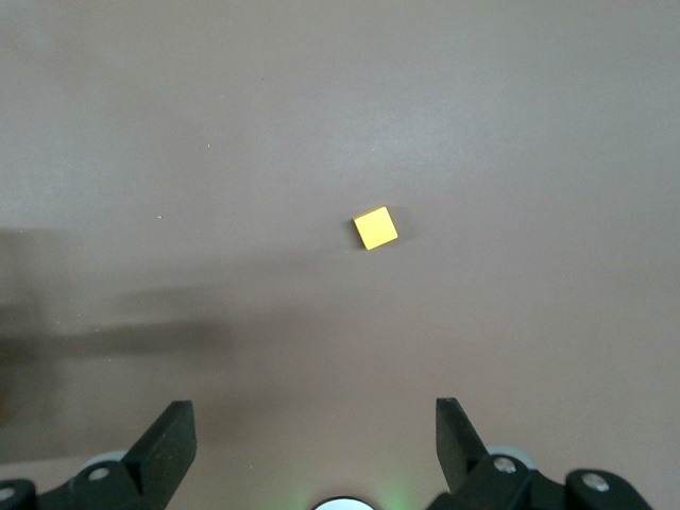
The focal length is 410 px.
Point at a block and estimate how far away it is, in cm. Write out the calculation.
Pixel: (376, 228)
Opposite edges: (369, 212), (382, 243)
Span in the image = √((382 - 369)² + (243 - 212)²) = 34 px
Real span ≈ 5.1 cm
Distance from the camera = focal length · real span / span in the image = 410 · 5.1 / 34 = 61.5 cm
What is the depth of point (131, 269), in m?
0.661
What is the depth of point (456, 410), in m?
0.135
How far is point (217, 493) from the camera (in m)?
0.726
